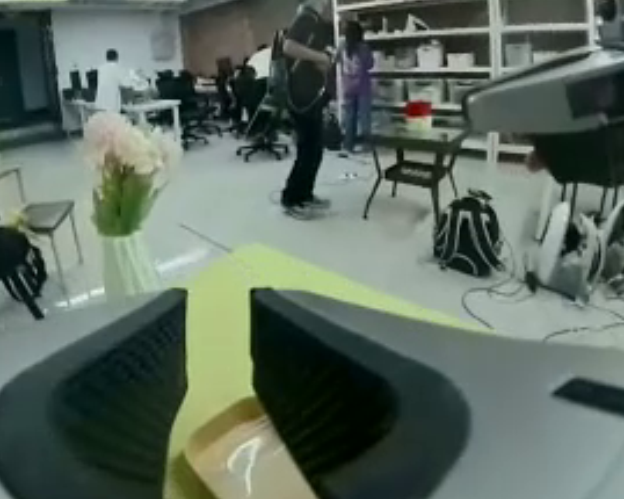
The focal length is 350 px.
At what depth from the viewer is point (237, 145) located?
477.3 centimetres

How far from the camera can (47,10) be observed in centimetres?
322.1

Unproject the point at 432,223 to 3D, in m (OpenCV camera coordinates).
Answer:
(0.856, -0.154, 2.606)

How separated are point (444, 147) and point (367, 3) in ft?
9.405

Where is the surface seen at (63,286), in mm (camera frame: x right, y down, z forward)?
(-1362, 303, 1737)

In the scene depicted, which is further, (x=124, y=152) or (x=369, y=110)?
(x=369, y=110)

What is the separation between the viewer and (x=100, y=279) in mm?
1868

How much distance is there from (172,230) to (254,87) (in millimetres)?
2052

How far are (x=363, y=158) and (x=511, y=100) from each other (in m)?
4.005

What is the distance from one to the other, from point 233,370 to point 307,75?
2191mm

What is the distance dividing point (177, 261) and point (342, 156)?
2628mm

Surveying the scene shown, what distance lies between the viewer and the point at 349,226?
2.616 meters

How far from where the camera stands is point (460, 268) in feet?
6.769

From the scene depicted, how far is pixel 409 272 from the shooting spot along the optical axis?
2.105m

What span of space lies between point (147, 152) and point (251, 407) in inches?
13.03

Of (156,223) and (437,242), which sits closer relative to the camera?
(437,242)

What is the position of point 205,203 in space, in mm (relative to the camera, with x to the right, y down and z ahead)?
(-902, -372, 2936)

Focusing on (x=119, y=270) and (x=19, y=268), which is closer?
(x=119, y=270)

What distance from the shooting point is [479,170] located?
11.788 ft

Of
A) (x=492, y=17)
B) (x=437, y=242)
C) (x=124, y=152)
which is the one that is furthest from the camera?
(x=492, y=17)

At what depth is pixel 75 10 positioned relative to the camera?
3421mm

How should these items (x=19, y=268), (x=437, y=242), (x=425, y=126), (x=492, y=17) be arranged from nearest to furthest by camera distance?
(x=19, y=268), (x=437, y=242), (x=425, y=126), (x=492, y=17)

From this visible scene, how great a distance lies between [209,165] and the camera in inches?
153.44
